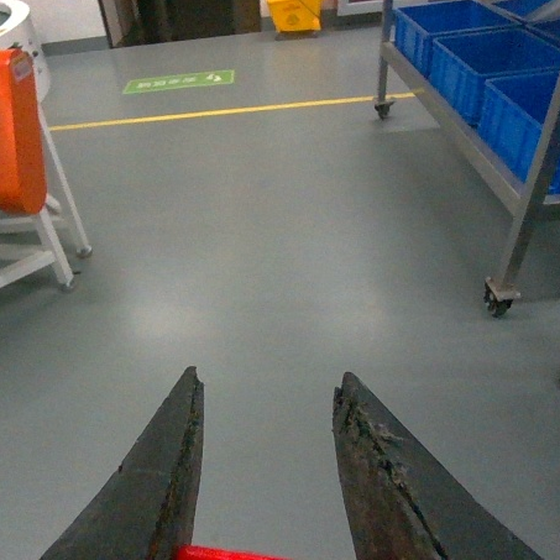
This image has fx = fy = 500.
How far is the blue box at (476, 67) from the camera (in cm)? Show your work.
True size ≈ 38.1 cm
Edges: (440, 92), (528, 33)
Apparent size = √((528 − 440)² + (92 − 33)²) = 106 px
Depth = focal length × true size ÷ apparent size = 500 × 38.1 ÷ 106 = 179.7 cm
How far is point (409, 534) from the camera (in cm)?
6.9
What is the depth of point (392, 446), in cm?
7.6
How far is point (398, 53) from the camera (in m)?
2.186
